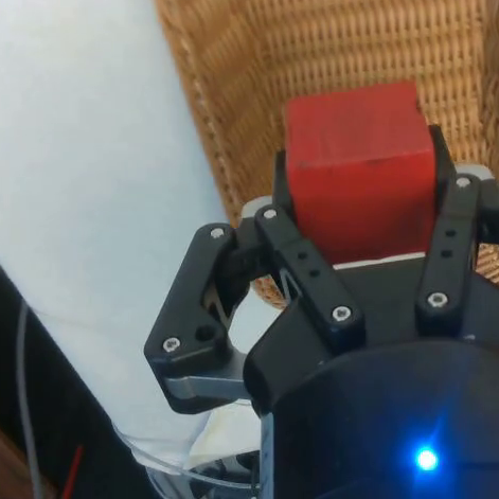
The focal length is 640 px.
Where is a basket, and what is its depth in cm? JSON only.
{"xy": [260, 53], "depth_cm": 38.8}
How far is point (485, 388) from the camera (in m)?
0.112
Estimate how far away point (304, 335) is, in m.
0.143
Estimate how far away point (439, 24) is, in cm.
36.8
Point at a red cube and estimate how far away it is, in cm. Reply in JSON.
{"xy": [362, 166], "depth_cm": 18.2}
